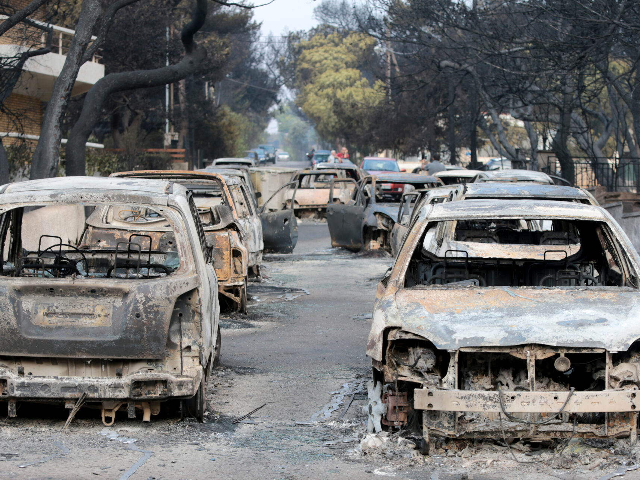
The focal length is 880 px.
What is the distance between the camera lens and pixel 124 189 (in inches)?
236

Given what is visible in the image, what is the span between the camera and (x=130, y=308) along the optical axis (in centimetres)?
554

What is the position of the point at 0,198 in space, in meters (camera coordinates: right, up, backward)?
(-2.14, 0.28, -5.92)

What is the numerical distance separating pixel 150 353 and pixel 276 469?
45.9 inches

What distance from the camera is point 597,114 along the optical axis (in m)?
30.3

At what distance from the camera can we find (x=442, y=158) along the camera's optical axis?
4871 cm

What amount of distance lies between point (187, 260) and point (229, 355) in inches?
107

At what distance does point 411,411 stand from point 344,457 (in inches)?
19.5

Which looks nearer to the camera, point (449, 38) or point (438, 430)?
point (438, 430)

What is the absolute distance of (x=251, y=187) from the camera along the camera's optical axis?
1443 centimetres

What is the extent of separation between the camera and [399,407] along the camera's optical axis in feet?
17.3

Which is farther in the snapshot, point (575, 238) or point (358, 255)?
point (358, 255)

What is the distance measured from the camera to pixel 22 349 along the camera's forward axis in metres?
5.50

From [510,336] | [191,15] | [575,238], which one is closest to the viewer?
[510,336]

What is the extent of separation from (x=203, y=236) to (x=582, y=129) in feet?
76.9

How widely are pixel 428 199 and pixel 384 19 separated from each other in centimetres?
1581

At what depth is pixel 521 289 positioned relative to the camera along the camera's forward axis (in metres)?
5.66

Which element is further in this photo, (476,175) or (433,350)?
(476,175)

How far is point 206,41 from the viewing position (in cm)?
4578

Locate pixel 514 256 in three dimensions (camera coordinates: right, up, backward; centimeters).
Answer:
(176, -14, -791)

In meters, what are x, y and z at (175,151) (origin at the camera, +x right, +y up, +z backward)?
(-6.82, 4.20, -41.61)

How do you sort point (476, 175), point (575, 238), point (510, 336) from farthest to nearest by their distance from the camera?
point (476, 175) → point (575, 238) → point (510, 336)

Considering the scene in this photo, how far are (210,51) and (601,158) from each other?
2523 cm
